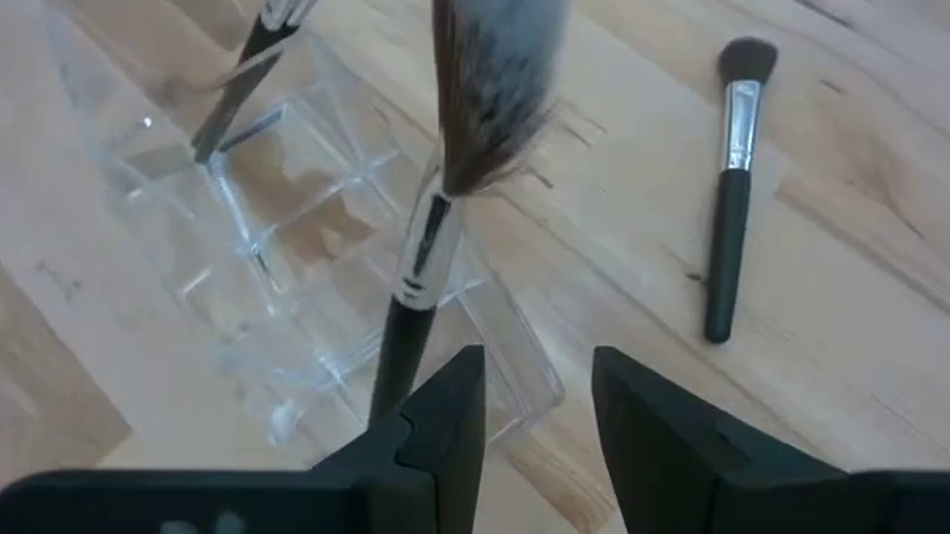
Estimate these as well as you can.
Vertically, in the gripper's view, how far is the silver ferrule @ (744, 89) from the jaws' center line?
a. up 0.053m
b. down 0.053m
a
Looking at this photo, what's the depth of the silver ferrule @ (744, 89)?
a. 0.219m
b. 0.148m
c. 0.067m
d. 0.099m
a
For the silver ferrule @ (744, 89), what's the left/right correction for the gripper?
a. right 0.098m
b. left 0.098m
a
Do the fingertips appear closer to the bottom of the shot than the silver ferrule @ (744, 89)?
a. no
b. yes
b
